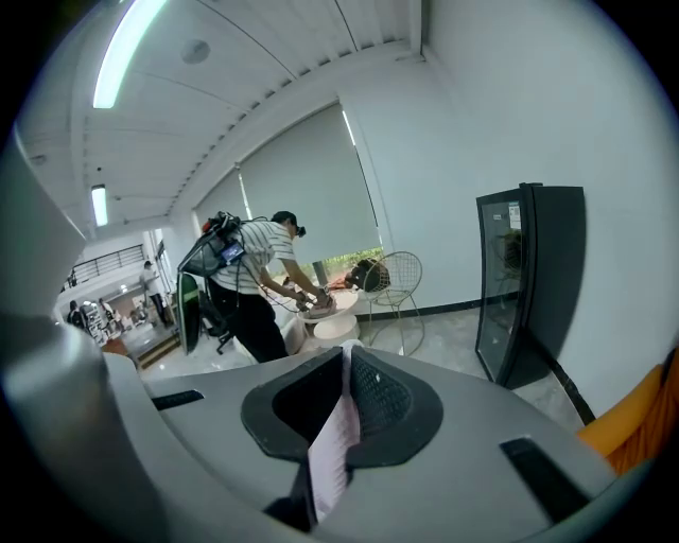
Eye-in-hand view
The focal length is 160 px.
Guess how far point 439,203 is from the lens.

I'd say 47 in.

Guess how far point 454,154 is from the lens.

I'd say 40 in.

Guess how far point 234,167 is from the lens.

I'd say 74 in.

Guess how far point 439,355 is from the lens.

I'd say 40 in.

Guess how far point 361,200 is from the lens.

I'd say 61 in.

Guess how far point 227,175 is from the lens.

I'd say 78 in.

